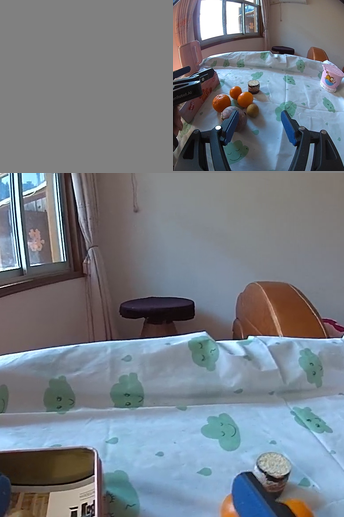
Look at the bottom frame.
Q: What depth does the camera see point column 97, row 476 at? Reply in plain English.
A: Point column 97, row 476 sits about 0.17 m away.
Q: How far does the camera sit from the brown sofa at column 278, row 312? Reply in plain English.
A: The depth is 1.25 m.
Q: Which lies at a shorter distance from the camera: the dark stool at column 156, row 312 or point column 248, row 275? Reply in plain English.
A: The dark stool at column 156, row 312 is nearer the lens.
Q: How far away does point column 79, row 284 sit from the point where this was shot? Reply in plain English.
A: 2.15 m.
